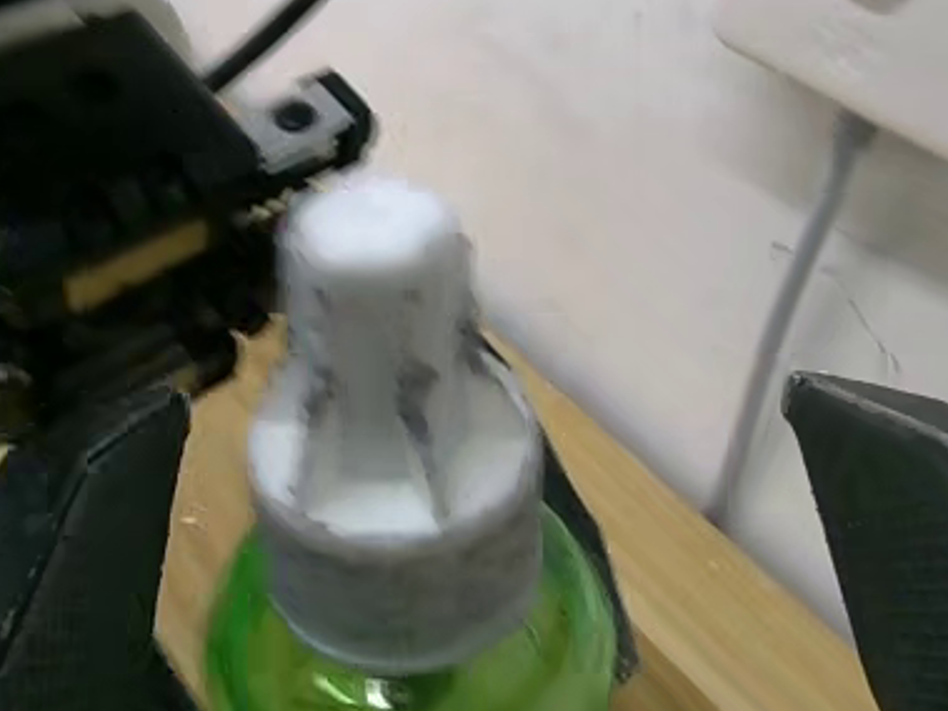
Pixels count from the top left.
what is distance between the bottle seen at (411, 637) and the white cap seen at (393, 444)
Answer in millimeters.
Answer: 23 mm
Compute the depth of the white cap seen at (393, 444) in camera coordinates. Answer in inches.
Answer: 3.8 in
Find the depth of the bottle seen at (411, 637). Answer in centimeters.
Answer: 10.5 cm
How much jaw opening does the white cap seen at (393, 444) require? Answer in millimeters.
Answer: 30 mm
